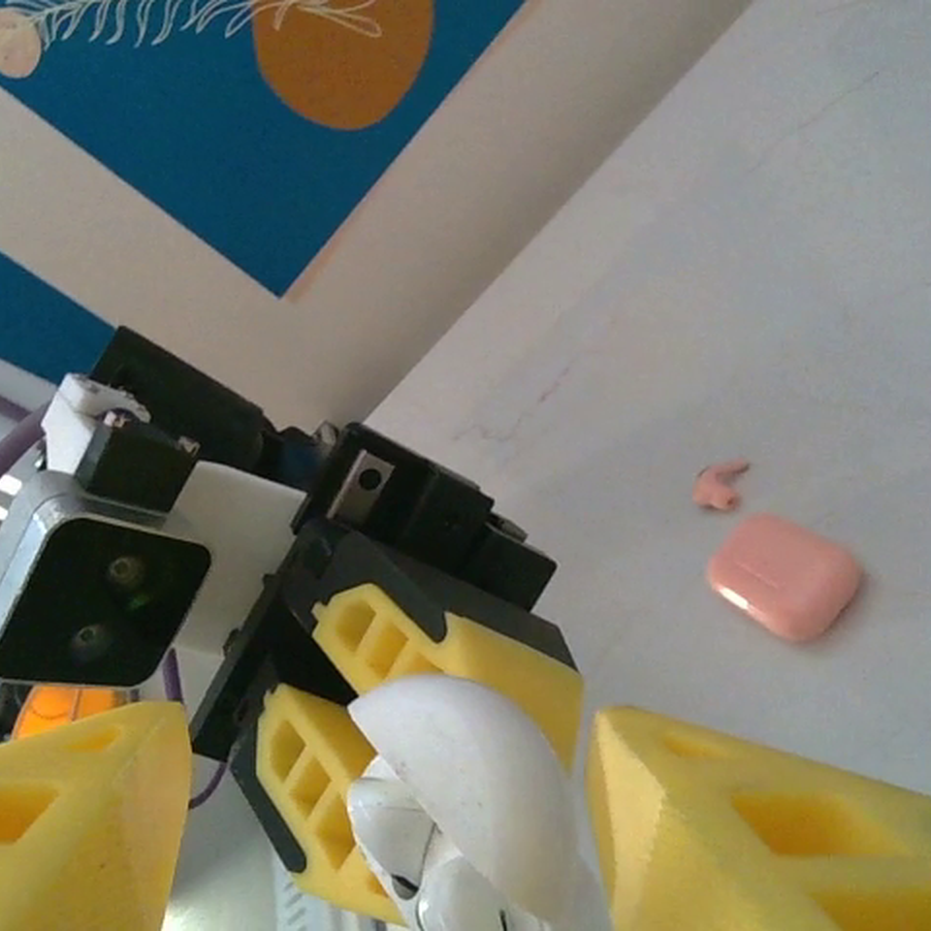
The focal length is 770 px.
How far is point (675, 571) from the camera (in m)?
0.386
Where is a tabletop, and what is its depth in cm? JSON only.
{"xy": [848, 291], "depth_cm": 39.5}
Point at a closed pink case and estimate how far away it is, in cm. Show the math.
Location: (784, 577)
Edges: (731, 533), (840, 614)
Apparent size = √((840 − 731)² + (614 − 533)²) = 136 px
Physical size ≈ 5.7 cm
Distance = focal length × physical size / apparent size = 770 × 5.7 / 136 = 32.3 cm
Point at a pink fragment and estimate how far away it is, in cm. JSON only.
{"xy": [716, 483], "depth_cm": 38.3}
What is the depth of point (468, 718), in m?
0.109
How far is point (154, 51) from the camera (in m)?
0.632
